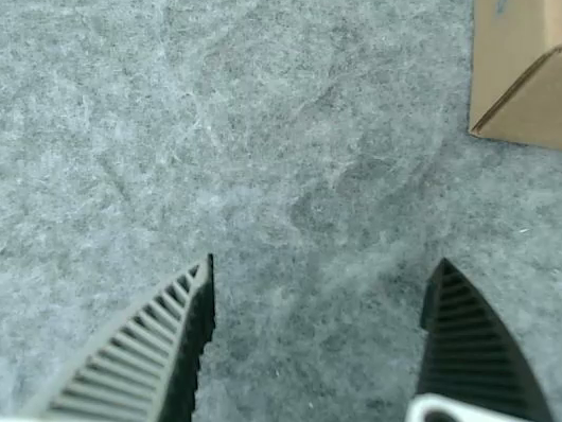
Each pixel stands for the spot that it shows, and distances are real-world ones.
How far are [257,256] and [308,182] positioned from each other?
0.031m

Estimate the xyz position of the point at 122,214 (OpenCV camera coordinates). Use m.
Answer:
(-0.055, 0.001, 0.163)

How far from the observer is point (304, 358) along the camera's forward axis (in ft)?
0.491

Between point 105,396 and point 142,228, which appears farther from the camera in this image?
point 142,228

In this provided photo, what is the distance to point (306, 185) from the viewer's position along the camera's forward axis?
16.6 cm

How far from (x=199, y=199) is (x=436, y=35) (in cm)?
11.0

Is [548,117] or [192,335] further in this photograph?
[548,117]

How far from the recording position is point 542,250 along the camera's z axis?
159 millimetres

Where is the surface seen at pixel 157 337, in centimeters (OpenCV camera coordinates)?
(-2.5, 2.6, 9.8)

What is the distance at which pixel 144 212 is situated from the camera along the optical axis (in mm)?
164

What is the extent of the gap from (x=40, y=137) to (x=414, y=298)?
14.2cm

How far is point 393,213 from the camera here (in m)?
0.163

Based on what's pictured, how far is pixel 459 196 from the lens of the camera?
165 millimetres

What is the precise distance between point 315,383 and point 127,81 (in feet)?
0.416

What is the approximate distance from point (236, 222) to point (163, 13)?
0.300ft

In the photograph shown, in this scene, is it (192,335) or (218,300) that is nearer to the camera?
(192,335)

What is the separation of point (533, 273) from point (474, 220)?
0.080 feet

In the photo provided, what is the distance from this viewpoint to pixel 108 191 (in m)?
0.166

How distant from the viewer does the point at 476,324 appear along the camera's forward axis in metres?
0.108

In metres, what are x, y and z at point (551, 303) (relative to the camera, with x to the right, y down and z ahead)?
(0.086, 0.029, 0.154)

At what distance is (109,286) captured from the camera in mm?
156
